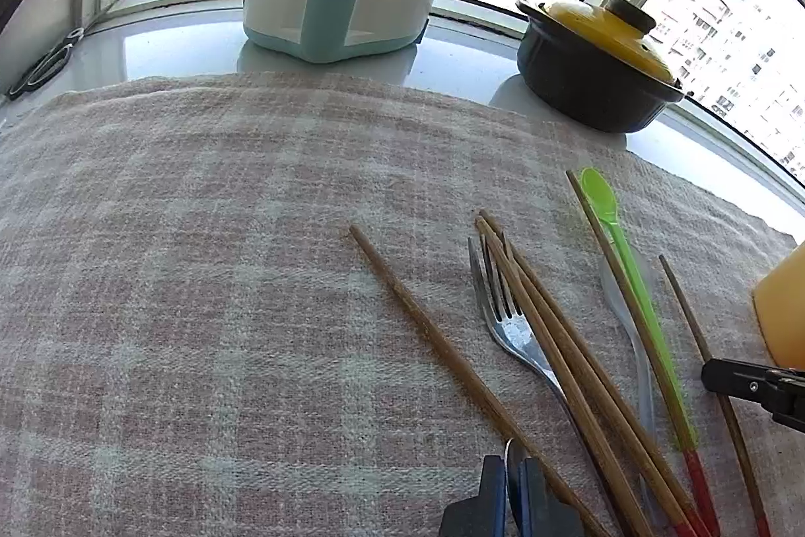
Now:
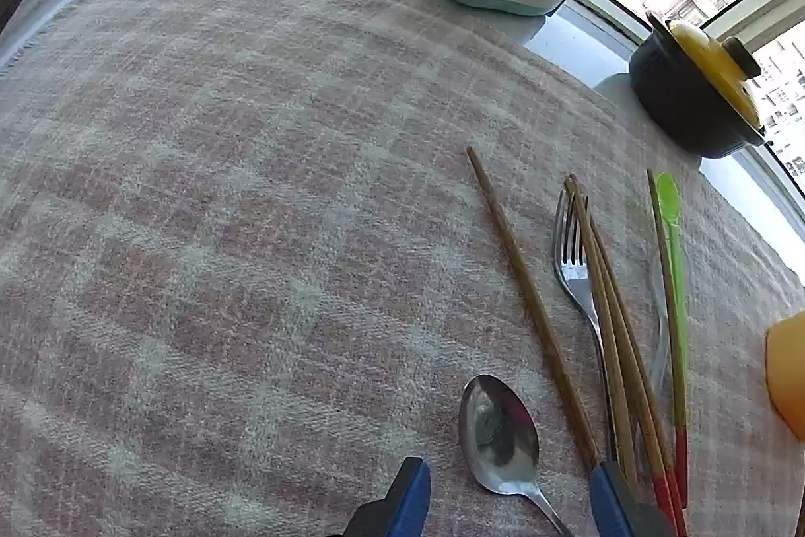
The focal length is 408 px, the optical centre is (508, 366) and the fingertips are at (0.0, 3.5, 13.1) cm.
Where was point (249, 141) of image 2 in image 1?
[122, 309]
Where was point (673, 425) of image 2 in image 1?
[680, 452]
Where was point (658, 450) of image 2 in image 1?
[667, 490]
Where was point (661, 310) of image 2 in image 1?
[628, 326]
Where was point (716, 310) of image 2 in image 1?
[692, 298]
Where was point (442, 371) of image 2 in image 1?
[391, 506]
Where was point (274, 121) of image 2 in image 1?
[141, 276]
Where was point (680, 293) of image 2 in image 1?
[644, 297]
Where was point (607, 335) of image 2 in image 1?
[567, 389]
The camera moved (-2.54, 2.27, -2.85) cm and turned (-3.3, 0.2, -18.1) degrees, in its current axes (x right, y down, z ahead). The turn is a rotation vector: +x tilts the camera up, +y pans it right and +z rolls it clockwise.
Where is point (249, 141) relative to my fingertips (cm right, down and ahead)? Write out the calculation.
In image 1: (122, 309)
Lens distortion: too large to triangulate
Depth ≈ 13.0 cm
Right of the camera ≈ -11.2 cm
Down from the camera ≈ -9.8 cm
Offset = (right, down, depth) - fingertips = (-11.2, -9.8, 13.0) - (0.0, 3.5, 13.1) = (-11.2, -13.3, -0.1) cm
Is that point where the fingertips would close? no
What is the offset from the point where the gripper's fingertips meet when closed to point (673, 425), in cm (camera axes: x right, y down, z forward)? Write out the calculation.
In image 1: (680, 452)
Lens distortion: too large to triangulate
Depth ≈ 22.0 cm
Right of the camera ≈ 9.5 cm
Down from the camera ≈ 3.4 cm
Offset = (right, down, depth) - fingertips = (9.5, 3.4, 22.0) - (0.0, 3.5, 13.1) = (9.5, -0.1, 8.9) cm
Is that point where the fingertips would close? no
